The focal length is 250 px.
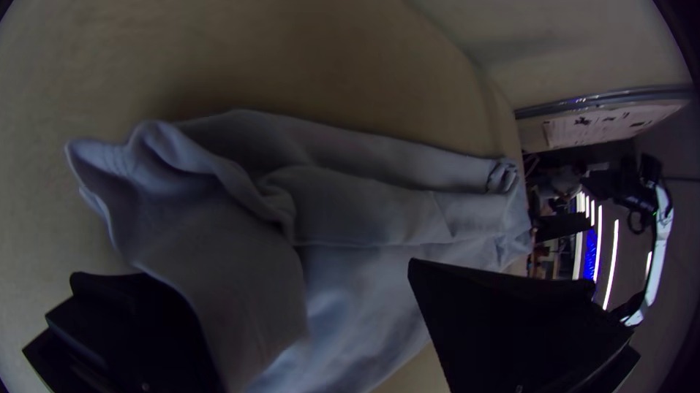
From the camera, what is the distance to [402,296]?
0.164m

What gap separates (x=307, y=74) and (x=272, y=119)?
0.048 meters

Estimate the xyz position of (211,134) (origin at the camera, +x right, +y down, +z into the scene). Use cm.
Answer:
(-5.6, -2.6, 9.0)

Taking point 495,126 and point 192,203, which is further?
point 495,126

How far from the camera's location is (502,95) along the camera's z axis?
60.0 cm

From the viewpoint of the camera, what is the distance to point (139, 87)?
0.071 metres

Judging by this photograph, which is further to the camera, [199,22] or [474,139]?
[474,139]

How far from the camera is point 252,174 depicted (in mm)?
102

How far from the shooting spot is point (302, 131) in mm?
120

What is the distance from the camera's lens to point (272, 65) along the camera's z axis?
0.386ft

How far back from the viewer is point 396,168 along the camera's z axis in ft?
0.564

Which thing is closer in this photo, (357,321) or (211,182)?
(211,182)

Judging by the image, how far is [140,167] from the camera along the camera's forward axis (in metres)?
0.068

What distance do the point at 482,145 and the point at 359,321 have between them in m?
0.353

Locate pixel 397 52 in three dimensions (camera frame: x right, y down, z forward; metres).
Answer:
(0.049, -0.141, 0.217)

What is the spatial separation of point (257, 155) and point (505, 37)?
500 mm

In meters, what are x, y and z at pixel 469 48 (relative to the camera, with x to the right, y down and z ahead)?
(0.240, -0.290, 0.393)

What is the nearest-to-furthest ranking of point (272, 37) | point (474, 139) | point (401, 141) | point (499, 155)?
point (272, 37), point (401, 141), point (474, 139), point (499, 155)

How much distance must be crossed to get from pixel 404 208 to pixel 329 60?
10.6 centimetres

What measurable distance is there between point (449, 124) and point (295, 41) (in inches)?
8.35

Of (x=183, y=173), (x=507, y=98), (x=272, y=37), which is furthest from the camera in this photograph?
(x=507, y=98)

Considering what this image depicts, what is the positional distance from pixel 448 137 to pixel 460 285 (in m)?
0.240

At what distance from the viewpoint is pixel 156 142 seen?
0.070 meters
